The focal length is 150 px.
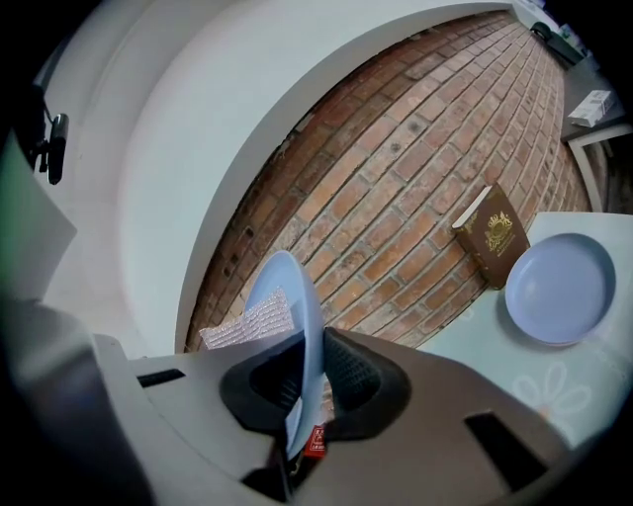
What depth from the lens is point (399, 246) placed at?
1.091 feet

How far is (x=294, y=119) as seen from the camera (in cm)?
28.7

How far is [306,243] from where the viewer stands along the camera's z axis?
0.40 metres

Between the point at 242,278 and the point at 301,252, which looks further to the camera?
the point at 242,278

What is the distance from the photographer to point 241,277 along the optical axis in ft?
1.57

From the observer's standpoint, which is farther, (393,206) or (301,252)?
(301,252)

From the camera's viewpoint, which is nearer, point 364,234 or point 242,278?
point 364,234

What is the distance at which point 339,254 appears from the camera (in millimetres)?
375

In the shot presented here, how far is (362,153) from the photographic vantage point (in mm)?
320

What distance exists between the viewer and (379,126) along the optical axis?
0.29m

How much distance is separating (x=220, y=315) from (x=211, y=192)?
1.773 feet

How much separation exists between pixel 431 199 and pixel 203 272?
2.396ft

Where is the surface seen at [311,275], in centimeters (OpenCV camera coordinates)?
(-2.5, 6.6, 40.6)

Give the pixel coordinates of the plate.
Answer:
[297, 296]

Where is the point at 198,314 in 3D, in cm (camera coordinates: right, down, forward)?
(-64.0, 33.5, 62.0)

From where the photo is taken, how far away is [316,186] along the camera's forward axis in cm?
36.3

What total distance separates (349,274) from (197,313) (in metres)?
0.81

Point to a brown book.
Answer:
(492,234)

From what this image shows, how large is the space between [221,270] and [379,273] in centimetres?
54.4
